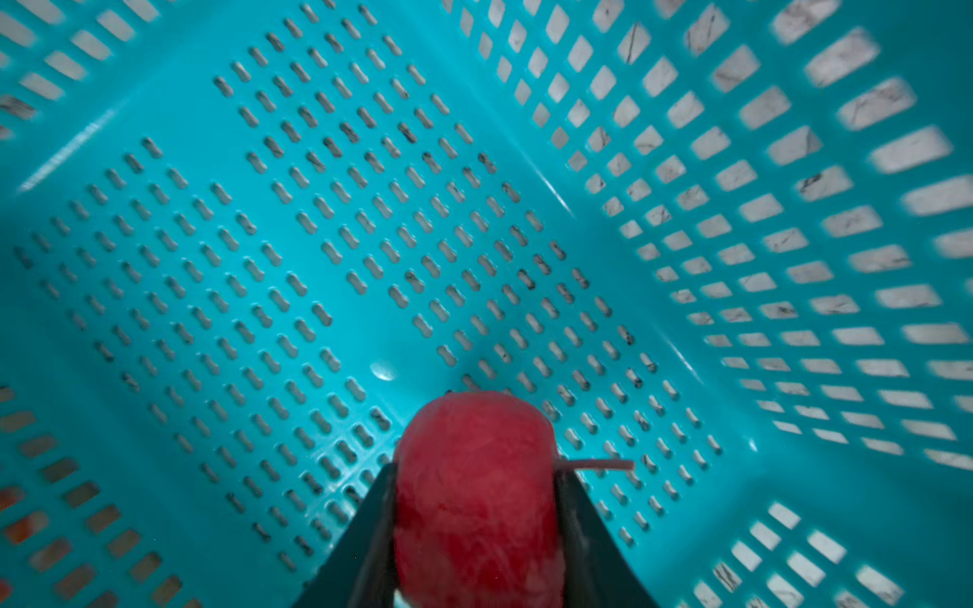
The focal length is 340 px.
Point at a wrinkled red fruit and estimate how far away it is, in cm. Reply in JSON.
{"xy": [478, 535], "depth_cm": 7.3}
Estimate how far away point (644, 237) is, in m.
0.139
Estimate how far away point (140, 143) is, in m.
0.137
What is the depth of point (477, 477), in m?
0.078
